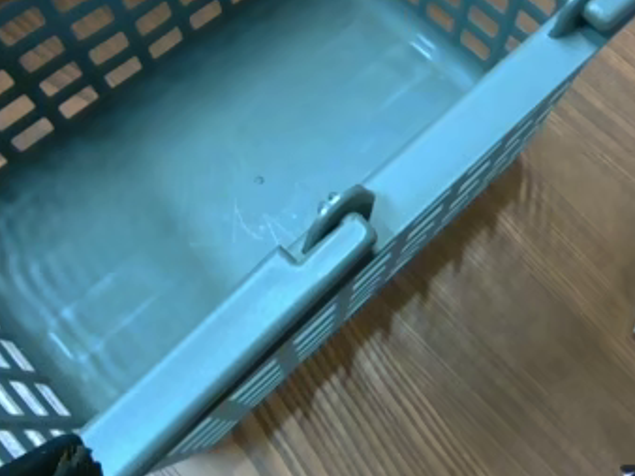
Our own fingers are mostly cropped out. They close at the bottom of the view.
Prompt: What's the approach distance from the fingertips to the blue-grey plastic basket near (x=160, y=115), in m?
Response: 0.357 metres.

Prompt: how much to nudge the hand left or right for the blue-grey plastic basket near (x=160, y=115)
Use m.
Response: 0.171 metres left.

